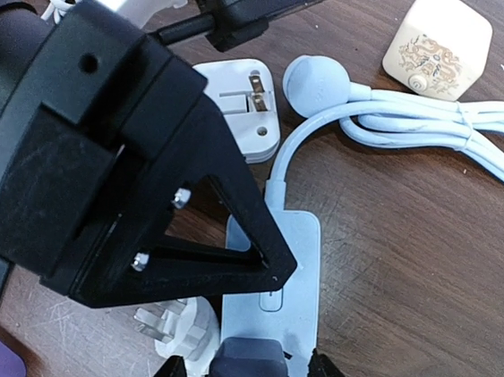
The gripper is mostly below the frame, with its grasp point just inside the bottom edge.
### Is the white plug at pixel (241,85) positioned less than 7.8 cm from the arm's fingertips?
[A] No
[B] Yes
A

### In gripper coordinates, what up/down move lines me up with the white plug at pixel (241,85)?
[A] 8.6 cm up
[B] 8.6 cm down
A

